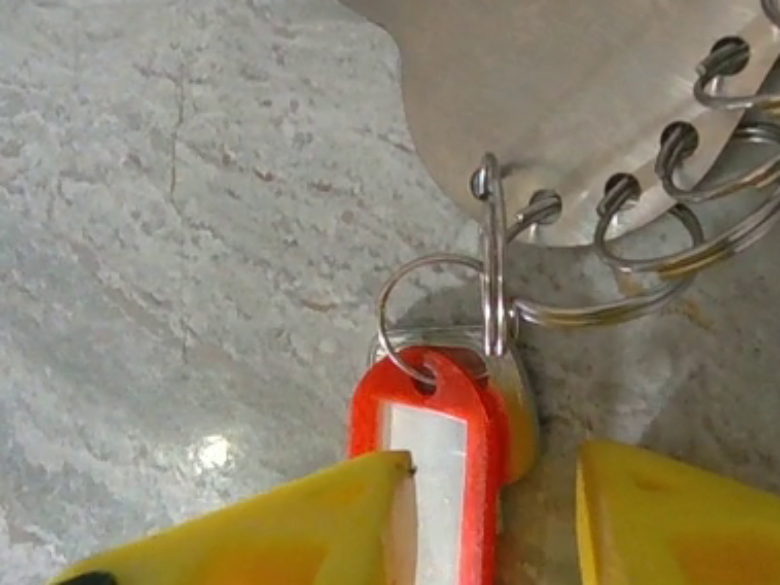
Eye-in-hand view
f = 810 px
**how much further forward from the fingertips to the keys at [441, 480]
Measure in millimetres.**
7 mm

**Sideways move to line up with the keys at [441, 480], please. Measure in millimetres.**
7 mm to the left

